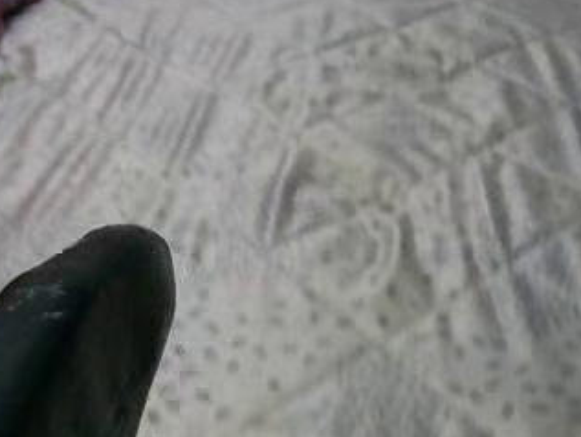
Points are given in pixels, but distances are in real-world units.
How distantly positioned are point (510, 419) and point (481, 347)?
45mm

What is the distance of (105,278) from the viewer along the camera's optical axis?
3.22 inches

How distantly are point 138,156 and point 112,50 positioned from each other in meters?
0.181

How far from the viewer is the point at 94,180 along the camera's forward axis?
50.3cm

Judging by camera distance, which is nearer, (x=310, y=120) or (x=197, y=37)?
(x=310, y=120)

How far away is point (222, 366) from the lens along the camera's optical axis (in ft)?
1.206

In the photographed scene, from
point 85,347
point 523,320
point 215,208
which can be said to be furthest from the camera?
point 215,208

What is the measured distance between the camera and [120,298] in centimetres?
8.5

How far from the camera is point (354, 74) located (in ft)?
2.010

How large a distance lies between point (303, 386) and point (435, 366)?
0.065m

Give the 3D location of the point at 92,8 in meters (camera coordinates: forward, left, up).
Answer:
(0.742, 0.190, 0.202)

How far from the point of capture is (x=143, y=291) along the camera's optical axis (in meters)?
0.094

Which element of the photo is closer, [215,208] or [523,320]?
[523,320]

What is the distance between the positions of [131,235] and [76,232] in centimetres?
37.9

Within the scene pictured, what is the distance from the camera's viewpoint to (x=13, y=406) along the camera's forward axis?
6.3cm

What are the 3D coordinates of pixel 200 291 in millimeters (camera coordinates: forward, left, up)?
(413, 48, -40)

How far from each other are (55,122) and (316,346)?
29.9cm

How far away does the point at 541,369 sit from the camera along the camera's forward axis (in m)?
0.354

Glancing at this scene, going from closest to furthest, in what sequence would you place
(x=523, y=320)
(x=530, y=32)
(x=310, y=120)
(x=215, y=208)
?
(x=523, y=320)
(x=215, y=208)
(x=310, y=120)
(x=530, y=32)

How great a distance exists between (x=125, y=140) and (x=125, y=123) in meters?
0.024

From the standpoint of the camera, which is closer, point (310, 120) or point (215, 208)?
point (215, 208)

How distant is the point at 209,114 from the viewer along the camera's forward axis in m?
0.568

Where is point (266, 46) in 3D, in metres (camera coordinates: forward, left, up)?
(0.659, 0.020, 0.149)
